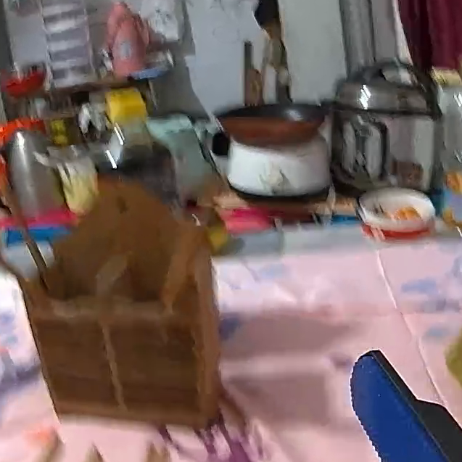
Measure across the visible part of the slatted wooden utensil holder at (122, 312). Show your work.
Real span ≈ 19.8 cm
Edges: (111, 181), (124, 419)
Span in the image = √((124 − 111)² + (419 − 181)²) = 238 px
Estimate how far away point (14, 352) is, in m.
0.48
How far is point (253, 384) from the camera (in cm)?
38.0
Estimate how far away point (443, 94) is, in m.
0.84
